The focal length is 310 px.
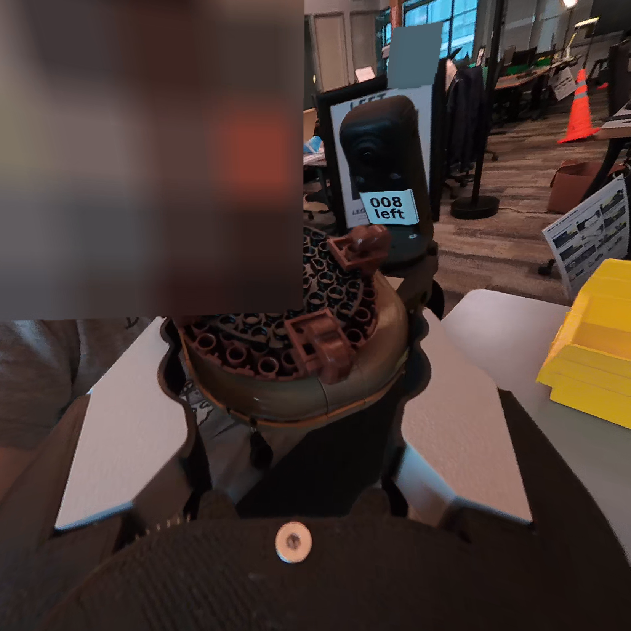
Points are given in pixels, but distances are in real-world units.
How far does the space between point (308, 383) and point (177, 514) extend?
5.3cm

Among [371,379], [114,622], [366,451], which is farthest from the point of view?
[366,451]

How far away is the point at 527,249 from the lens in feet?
6.976

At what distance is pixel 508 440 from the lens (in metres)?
0.072

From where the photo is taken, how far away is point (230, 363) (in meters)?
0.103

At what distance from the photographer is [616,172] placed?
4.946 ft

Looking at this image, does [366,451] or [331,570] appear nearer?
[331,570]

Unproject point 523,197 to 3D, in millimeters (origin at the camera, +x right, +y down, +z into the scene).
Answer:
(1829, -1029, 2889)

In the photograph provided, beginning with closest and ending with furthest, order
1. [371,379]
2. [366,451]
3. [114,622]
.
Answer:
1. [114,622]
2. [371,379]
3. [366,451]

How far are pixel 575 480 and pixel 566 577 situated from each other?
0.071 feet

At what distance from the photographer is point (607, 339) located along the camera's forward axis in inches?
18.27

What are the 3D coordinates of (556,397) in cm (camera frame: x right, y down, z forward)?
(29.3, 10.3, 38.8)

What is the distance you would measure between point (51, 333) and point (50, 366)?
0.093 feet

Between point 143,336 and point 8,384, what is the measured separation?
0.209 meters

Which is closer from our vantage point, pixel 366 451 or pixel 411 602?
pixel 411 602

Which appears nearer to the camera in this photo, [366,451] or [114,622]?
[114,622]

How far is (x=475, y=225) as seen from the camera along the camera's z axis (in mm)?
2591

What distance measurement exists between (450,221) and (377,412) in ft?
8.880

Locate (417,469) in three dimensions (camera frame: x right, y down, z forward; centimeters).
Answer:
(2.2, 3.4, 6.6)

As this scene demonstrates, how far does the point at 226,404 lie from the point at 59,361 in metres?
0.238

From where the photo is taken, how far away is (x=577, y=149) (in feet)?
12.469

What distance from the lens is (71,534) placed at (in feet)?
0.166

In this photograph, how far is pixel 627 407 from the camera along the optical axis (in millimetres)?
339
